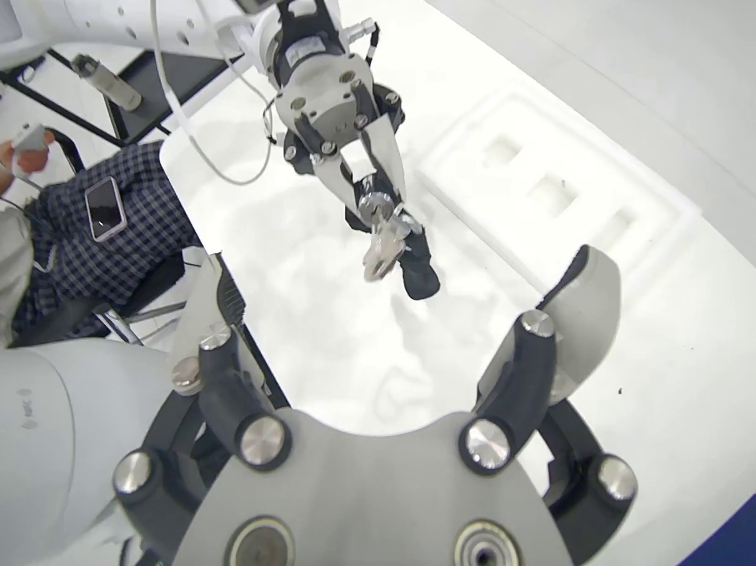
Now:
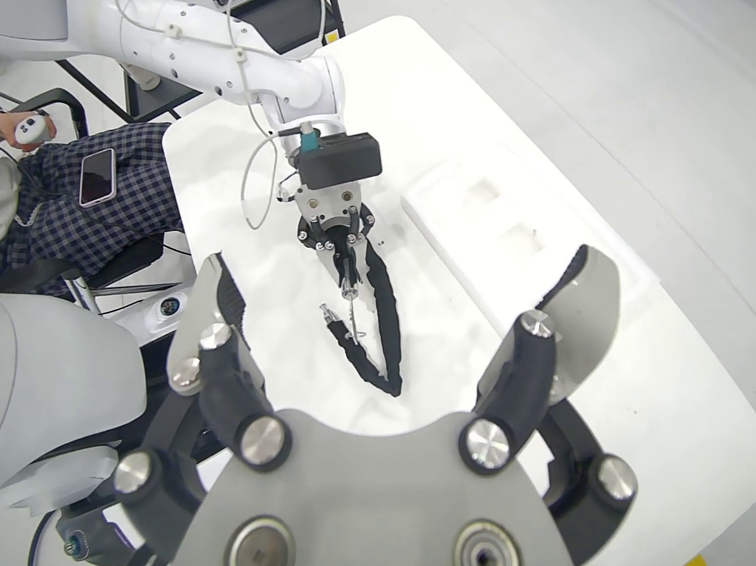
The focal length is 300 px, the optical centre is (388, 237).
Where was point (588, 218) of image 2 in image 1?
[617, 156]
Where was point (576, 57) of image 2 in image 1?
out of view
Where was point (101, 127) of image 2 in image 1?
[96, 158]
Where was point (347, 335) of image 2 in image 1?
moved
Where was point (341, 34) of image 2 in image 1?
hidden
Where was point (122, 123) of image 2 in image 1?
[115, 149]
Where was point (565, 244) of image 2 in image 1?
[597, 192]
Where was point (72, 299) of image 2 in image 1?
[107, 332]
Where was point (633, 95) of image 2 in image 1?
[631, 18]
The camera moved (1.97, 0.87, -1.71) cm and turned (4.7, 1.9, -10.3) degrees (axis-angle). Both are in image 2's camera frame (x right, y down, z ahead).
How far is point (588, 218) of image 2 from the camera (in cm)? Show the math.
Match in image 1: (617, 156)
Lens distortion: too large to triangulate
Depth ≈ 41.5 cm
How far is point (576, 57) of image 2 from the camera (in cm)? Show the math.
Match in image 1: out of view, so can't triangulate
Depth ≈ 129.4 cm
